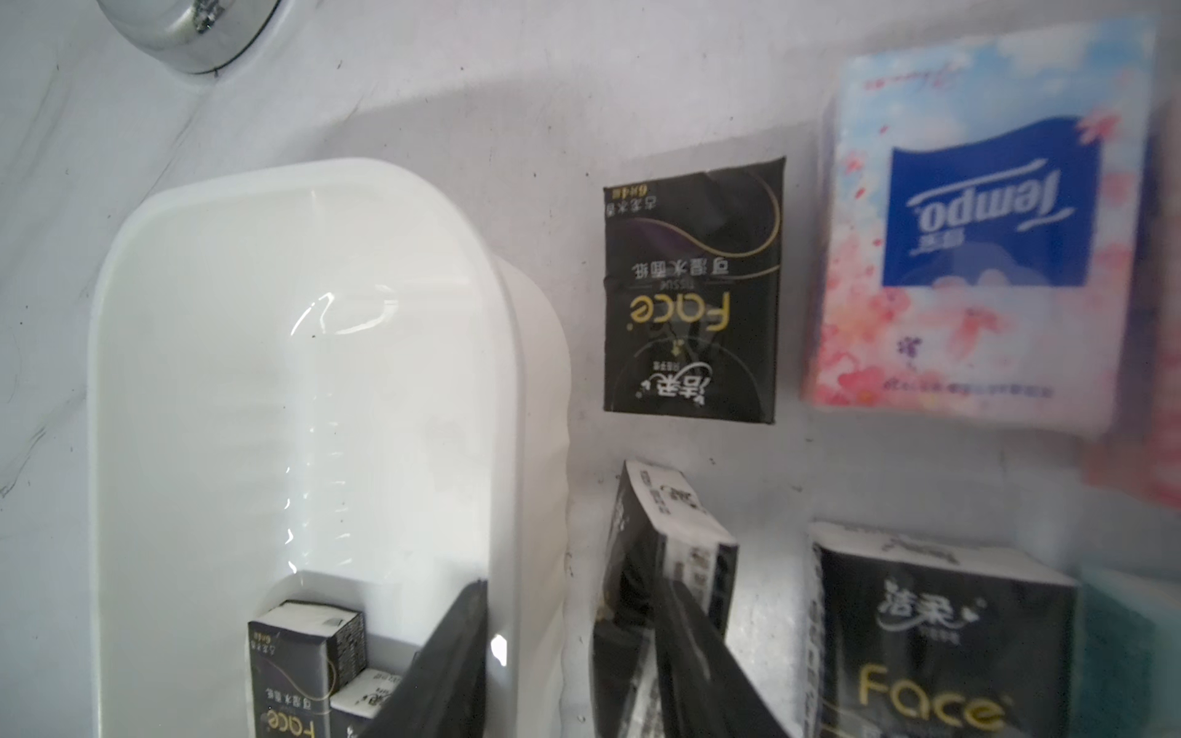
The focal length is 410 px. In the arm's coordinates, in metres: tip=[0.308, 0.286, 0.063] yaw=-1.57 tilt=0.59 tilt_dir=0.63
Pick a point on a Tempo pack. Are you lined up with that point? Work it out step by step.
Tempo pack: at (984, 256)
Going straight down, the gripper lands at: (595, 582)
Offset right in the image: about 0.078 m
Offset up in the image: about 0.072 m
Image right, in the arm's axes = (cos(yaw), sin(yaw)) = (cos(-1.57), sin(-1.57)) = (0.001, -1.000)
Image up, in the arm's axes = (-sin(yaw), cos(yaw)) = (1.000, 0.001)
Move = offset right * image right + offset up * image up = 0.078 * (0.001, -1.000) + 0.072 * (1.000, 0.001) = (0.072, -0.078) m
Target = tip + move = (0.308, 0.286) + (0.072, -0.078) = (0.380, 0.208) m
Distance to move = sqrt(0.072^2 + (-0.078)^2) = 0.106 m
Lined up (within 0.02 m)? 0.106 >= 0.02, so no
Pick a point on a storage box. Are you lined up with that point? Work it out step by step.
Storage box: at (307, 320)
Going straight down, the gripper lands at: (595, 582)
Offset right in the image: about -0.140 m
Offset up in the image: about 0.069 m
Image right, in the arm's axes = (cos(yaw), sin(yaw)) = (cos(-1.57), sin(-1.57)) = (0.001, -1.000)
Image up, in the arm's axes = (-sin(yaw), cos(yaw)) = (1.000, 0.001)
Move = offset right * image right + offset up * image up = -0.140 * (0.001, -1.000) + 0.069 * (1.000, 0.001) = (0.069, 0.140) m
Target = tip + move = (0.308, 0.286) + (0.069, 0.140) = (0.377, 0.426) m
Distance to move = sqrt(0.069^2 + 0.140^2) = 0.156 m
Lined up (within 0.02 m)? 0.156 >= 0.02, so no
